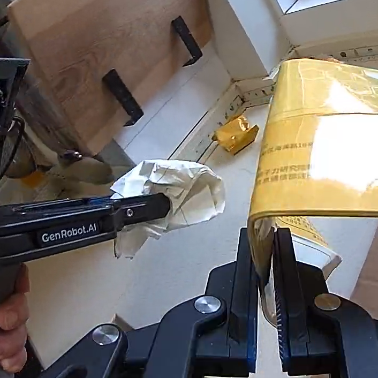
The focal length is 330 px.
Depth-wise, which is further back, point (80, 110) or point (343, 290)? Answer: Point (80, 110).
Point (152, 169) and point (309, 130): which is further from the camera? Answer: Point (152, 169).
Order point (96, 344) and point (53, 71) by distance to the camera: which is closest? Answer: Point (96, 344).
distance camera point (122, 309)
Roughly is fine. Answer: 471 mm.
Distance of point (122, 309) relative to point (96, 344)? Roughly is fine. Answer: 428 mm.
